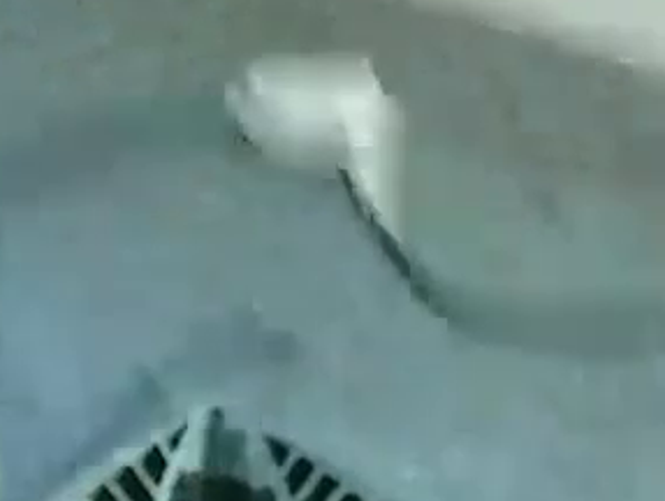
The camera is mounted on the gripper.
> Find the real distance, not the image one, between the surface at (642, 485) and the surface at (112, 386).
15.6cm
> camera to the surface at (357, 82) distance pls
38.0cm
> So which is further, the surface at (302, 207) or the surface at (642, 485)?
The surface at (302, 207)
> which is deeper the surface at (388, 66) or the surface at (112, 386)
The surface at (388, 66)
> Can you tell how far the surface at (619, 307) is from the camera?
33.4cm
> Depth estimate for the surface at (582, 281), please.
33.9cm
